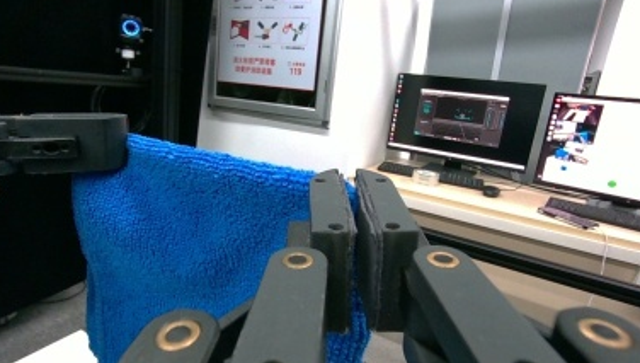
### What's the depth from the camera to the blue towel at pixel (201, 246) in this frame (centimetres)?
16.0cm.

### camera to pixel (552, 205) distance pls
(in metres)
1.283m.

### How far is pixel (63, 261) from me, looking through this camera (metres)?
1.590m.

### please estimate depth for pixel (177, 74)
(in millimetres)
1453mm.

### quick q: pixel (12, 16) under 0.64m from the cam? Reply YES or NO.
NO.

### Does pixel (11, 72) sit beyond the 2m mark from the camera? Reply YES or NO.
NO.

